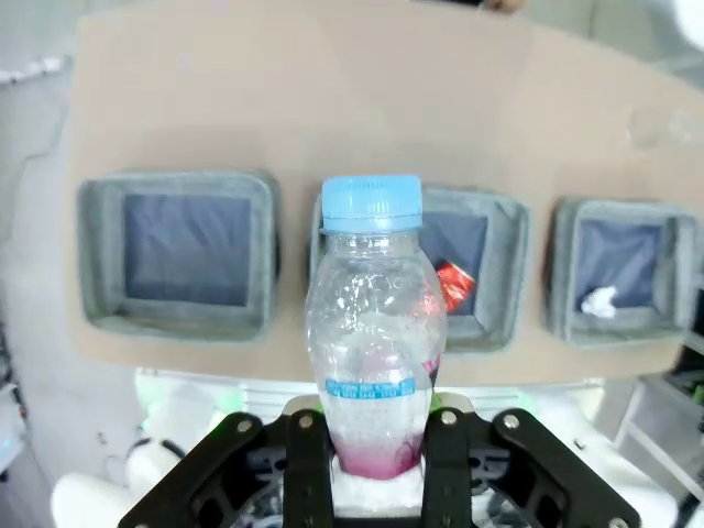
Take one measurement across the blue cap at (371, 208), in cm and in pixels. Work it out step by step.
Real size ≈ 1.5 cm
Opposite edges: (371, 176), (372, 232)
Size in the image = √((372 − 371)² + (232 − 176)²) = 56 px
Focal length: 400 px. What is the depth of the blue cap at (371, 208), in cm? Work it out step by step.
Distance from the camera = focal length × real size ÷ size in the image = 400 × 1.5 ÷ 56 = 10.7 cm
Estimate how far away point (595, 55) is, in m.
0.510
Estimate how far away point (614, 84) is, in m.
0.521
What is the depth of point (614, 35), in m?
1.272
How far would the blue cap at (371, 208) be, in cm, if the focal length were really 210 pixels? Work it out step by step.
Distance from the camera = focal length × real size ÷ size in the image = 210 × 1.5 ÷ 56 = 5.6 cm
